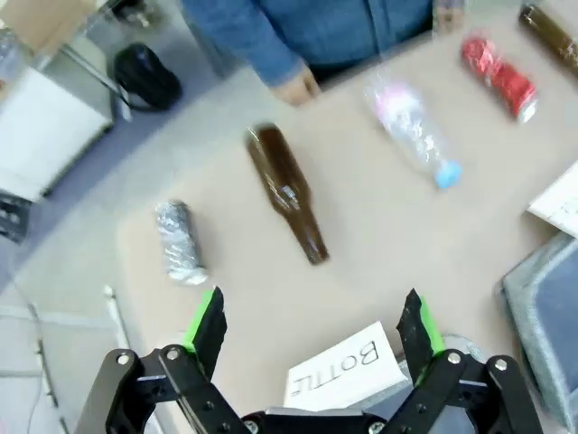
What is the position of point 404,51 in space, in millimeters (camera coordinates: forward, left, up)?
(429, -174, 256)

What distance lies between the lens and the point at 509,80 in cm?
32.9

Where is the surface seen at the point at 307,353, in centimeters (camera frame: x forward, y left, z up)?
(38.5, -2.3, -16.4)

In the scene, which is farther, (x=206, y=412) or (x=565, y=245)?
(x=565, y=245)

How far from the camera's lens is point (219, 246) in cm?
45.7

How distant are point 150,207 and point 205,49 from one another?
1.704 metres

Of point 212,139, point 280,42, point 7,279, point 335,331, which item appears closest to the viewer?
point 335,331

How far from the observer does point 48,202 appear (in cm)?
202.2

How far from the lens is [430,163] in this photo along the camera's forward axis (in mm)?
364

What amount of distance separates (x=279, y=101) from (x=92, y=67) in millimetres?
1464

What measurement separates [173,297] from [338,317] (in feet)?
0.806

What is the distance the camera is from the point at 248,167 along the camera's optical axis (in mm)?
469

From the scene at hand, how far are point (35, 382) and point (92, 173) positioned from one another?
1444mm

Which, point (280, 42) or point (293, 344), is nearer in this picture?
point (293, 344)

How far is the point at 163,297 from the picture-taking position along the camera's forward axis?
0.469 metres

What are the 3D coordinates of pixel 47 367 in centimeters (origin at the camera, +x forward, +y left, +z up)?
(159.5, 160.1, -96.5)

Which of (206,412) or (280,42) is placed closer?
(206,412)

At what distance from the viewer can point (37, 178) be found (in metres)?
1.888

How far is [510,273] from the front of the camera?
0.305 meters

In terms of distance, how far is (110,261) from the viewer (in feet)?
5.416

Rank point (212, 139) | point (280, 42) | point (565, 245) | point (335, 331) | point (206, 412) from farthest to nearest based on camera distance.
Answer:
point (212, 139) → point (280, 42) → point (335, 331) → point (565, 245) → point (206, 412)

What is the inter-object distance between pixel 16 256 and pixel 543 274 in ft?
10.252

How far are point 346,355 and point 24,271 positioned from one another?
2.707 m
